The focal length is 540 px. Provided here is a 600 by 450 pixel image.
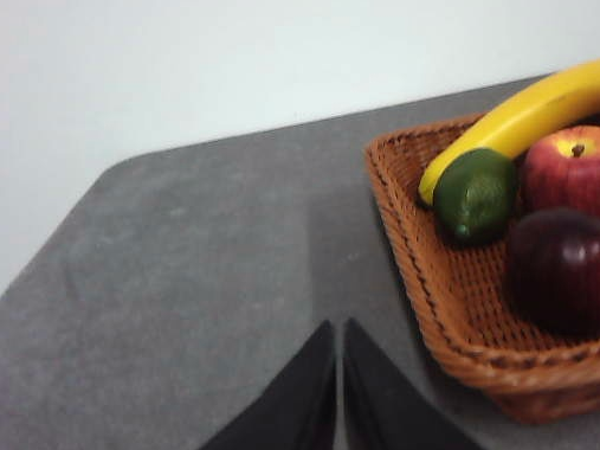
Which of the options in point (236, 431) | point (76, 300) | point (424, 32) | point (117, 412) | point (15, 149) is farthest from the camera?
point (15, 149)

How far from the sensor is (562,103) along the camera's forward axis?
38.9cm

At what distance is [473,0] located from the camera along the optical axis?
0.66m

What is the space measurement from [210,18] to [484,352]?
57.2cm

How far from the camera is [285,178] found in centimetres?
57.9

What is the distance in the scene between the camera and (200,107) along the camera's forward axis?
2.343 feet

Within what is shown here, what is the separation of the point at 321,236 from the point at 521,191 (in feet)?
0.55

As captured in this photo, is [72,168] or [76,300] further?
[72,168]

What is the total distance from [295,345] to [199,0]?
479mm

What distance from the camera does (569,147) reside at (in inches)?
13.04

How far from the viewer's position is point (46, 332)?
1.365 ft

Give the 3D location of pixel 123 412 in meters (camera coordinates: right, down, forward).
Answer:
(-0.101, 0.108, 0.324)

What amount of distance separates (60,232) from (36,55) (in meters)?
0.25

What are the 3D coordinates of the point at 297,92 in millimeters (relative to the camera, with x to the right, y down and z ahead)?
(-3, -176, 711)

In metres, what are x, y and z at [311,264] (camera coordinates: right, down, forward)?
(0.009, 0.031, 0.417)

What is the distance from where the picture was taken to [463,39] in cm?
68.5

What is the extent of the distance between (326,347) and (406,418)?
0.095ft

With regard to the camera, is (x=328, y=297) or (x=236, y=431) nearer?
(x=236, y=431)

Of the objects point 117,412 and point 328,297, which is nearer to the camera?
point 117,412

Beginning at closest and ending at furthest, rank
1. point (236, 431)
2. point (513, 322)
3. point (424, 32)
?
1. point (236, 431)
2. point (513, 322)
3. point (424, 32)

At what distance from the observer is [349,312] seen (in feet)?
1.17

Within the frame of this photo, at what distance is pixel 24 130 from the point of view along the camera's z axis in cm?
71.8

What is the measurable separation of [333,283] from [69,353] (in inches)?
7.35
